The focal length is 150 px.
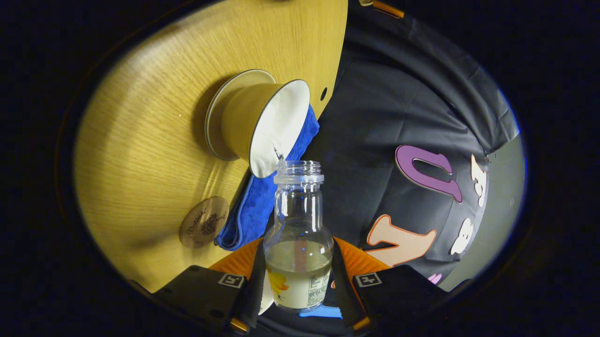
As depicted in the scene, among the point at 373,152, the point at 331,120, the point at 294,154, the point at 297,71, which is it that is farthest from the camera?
the point at 331,120

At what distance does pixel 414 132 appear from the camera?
0.506 metres

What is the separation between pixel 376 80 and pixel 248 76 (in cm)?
71.8

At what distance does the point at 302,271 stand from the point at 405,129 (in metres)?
0.699

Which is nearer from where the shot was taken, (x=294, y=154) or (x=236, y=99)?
(x=236, y=99)

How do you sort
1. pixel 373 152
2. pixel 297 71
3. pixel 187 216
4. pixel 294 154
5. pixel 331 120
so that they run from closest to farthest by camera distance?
pixel 187 216, pixel 297 71, pixel 294 154, pixel 373 152, pixel 331 120

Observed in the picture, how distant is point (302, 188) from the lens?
0.102m

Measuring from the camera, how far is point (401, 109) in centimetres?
52.0

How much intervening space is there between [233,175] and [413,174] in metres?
0.523

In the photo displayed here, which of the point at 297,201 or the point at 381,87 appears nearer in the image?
the point at 297,201

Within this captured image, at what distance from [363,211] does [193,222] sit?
469 mm

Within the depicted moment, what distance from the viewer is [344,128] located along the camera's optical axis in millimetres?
558

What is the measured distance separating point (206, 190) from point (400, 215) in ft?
1.813

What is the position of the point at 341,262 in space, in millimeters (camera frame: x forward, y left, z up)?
(87, -30, -75)

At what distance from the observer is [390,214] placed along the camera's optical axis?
1.394 ft

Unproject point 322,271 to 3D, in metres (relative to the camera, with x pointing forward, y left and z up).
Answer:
(0.092, -0.017, -0.090)

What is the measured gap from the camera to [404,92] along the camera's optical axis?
49.1 centimetres

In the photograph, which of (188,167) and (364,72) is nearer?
(188,167)

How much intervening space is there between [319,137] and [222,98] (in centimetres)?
49.9

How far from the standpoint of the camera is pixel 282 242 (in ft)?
0.322

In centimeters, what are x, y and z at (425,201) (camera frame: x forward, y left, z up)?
(41.4, -48.1, -12.7)

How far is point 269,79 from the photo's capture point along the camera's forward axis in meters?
0.124

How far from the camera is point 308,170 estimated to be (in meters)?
0.103
